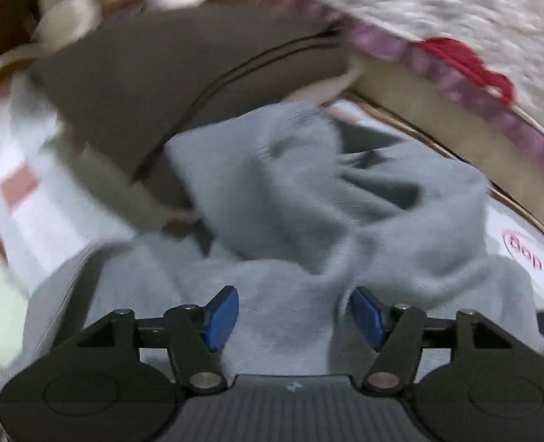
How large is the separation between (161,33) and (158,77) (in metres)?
0.09

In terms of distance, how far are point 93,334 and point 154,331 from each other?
0.068ft

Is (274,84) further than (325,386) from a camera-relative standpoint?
Yes

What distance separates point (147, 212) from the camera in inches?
11.14

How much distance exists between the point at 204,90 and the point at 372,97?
0.36 m

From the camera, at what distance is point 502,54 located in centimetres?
28.4

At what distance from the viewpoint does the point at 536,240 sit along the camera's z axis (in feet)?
1.20

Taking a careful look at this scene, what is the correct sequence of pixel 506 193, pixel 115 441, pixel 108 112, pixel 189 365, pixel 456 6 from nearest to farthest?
pixel 115 441, pixel 189 365, pixel 108 112, pixel 456 6, pixel 506 193

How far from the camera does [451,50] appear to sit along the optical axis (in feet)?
1.09

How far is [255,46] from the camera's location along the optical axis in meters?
0.29

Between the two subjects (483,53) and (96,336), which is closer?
(96,336)

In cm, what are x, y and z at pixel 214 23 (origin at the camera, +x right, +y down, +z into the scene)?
(-7.2, -23.5, 30.3)

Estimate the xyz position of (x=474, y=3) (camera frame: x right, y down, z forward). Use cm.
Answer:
(27.3, -30.6, 26.6)

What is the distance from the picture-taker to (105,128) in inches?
9.10

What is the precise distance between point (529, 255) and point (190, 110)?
49.6 cm

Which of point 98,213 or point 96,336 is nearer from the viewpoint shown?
point 96,336

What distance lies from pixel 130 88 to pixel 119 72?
3.0 cm

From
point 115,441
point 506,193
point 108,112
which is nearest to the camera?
point 115,441

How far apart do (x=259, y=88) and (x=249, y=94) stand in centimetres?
1.5

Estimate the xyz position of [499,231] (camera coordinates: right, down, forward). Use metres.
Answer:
(0.336, 0.015, 0.358)

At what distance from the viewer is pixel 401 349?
0.227ft

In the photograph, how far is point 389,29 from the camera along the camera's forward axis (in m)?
0.36

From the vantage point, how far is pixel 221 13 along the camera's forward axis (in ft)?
1.10
